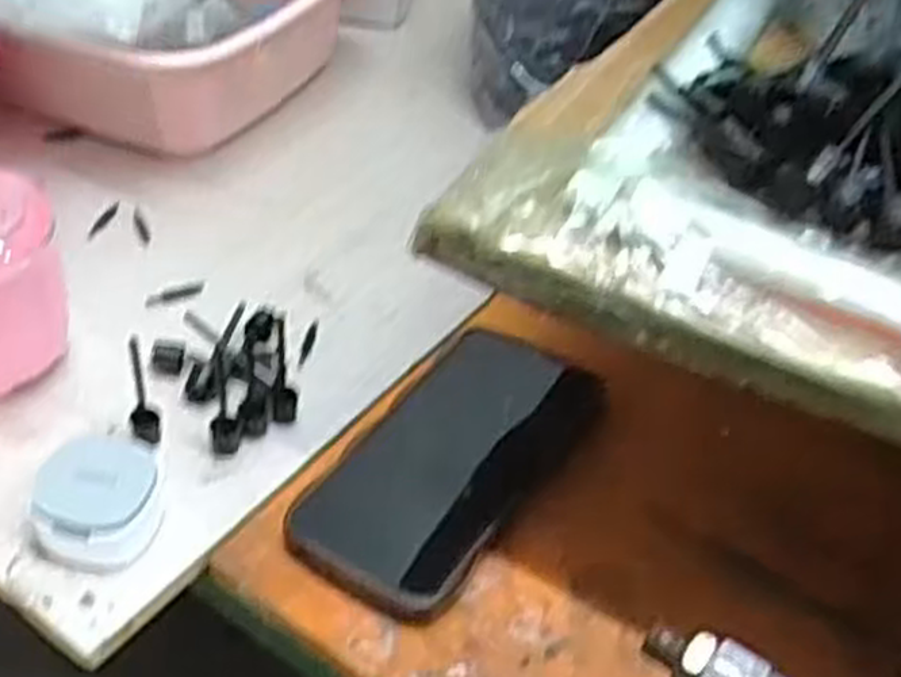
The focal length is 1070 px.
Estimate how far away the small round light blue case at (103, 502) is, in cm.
46.7
